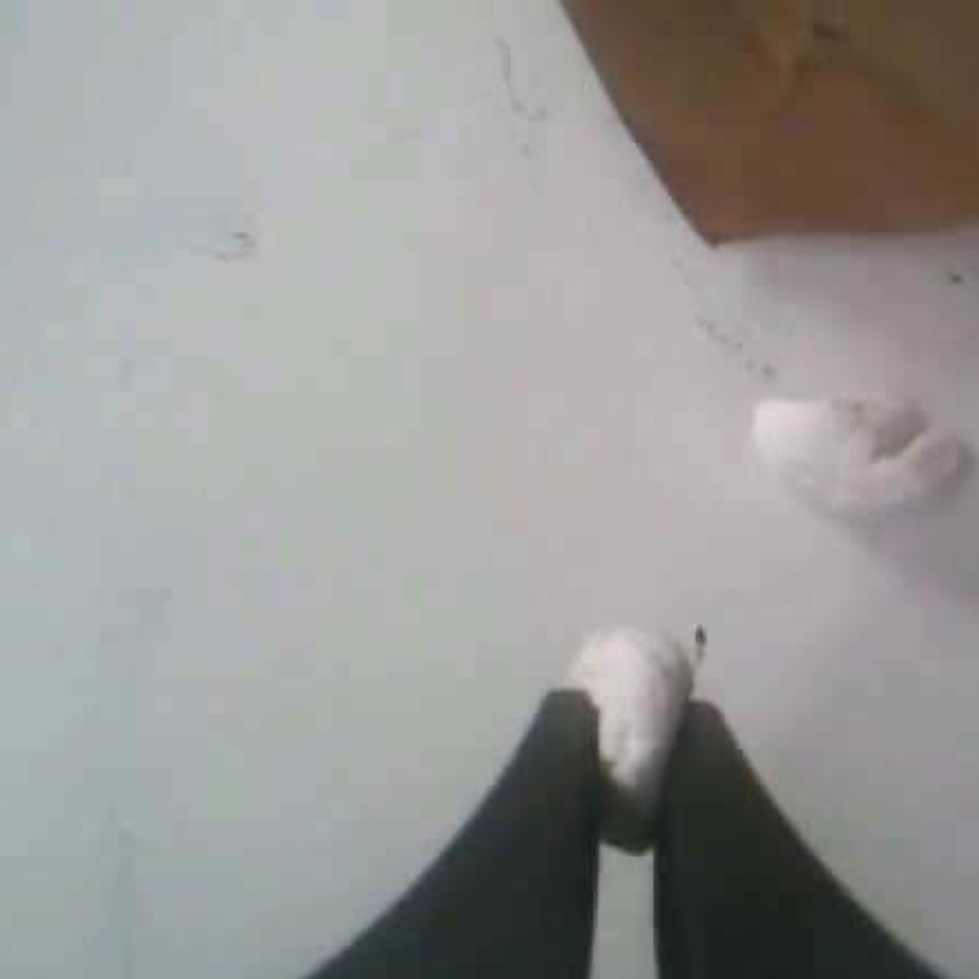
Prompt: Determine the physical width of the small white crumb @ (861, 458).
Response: The small white crumb @ (861, 458): about 0.7 inches.

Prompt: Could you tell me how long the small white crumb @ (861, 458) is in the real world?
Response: Maybe 1.2 inches.

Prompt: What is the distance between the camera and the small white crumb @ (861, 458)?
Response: About 6.4 inches.

